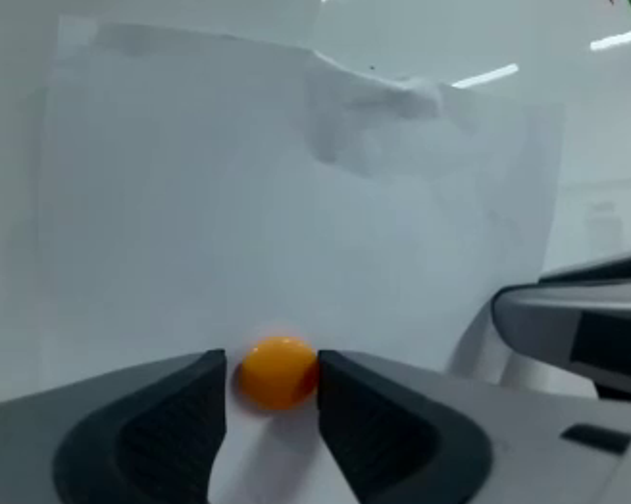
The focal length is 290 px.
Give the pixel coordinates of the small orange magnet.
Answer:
<274, 374>
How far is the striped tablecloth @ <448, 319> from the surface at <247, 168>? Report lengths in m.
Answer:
This image doesn't seem to have a striped tablecloth in it.
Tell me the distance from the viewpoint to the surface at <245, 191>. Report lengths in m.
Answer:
Roughly 0.096 meters from the viewpoint.
